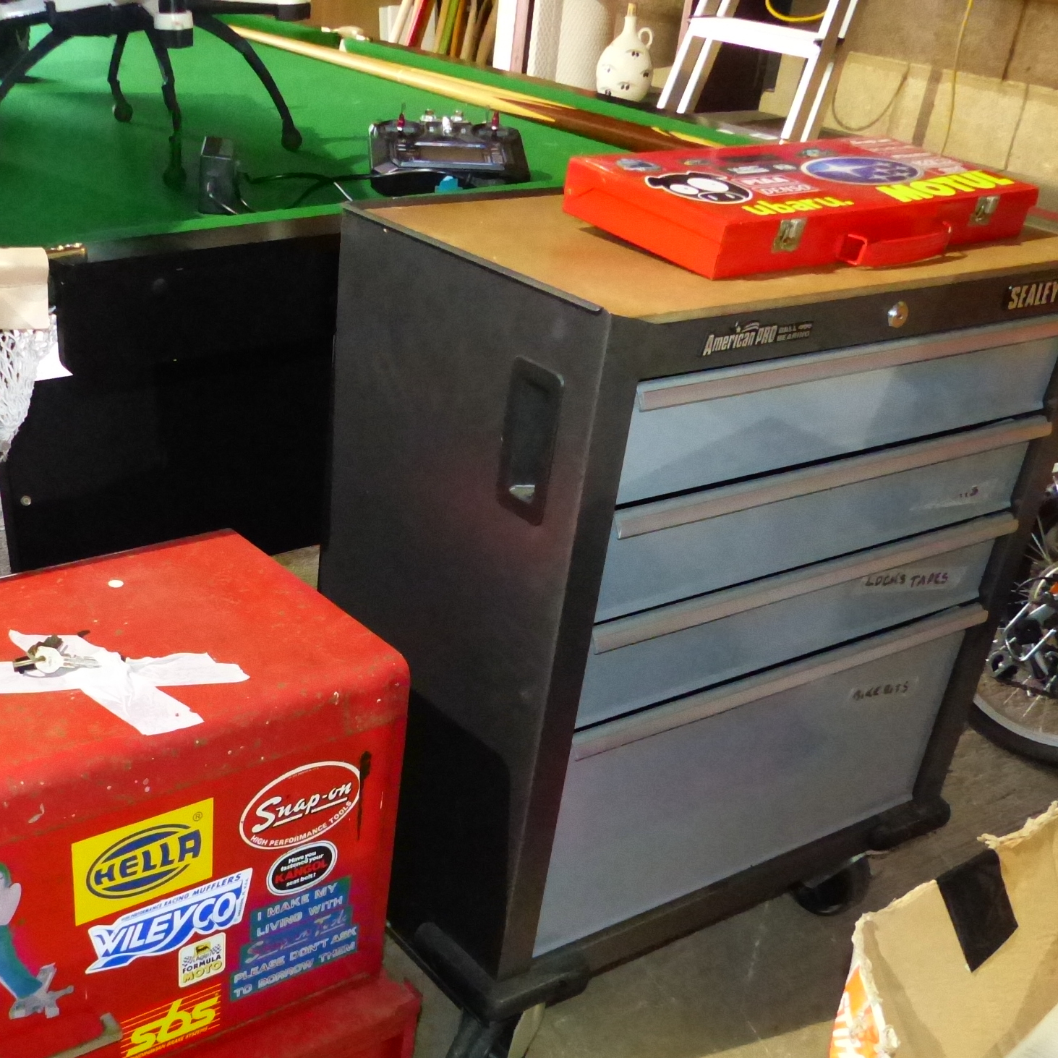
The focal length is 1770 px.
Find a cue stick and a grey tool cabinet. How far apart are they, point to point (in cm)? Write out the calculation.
Cue stick: at (487, 97), depth ≈ 287.9 cm
Grey tool cabinet: at (669, 573), depth ≈ 170.5 cm
Offset in the image plane ≈ 85.8 cm
Depth offset = 287.9 − 170.5 = 117.4 cm
Total distance = √(offset in the image plane² + depth offset²) = √(85.8² + 117.4²) = 145.4 cm
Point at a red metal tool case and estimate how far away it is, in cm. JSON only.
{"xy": [795, 202], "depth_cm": 166.8}
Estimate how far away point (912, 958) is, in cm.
148.7
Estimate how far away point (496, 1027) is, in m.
1.896
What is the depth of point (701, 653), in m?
1.798
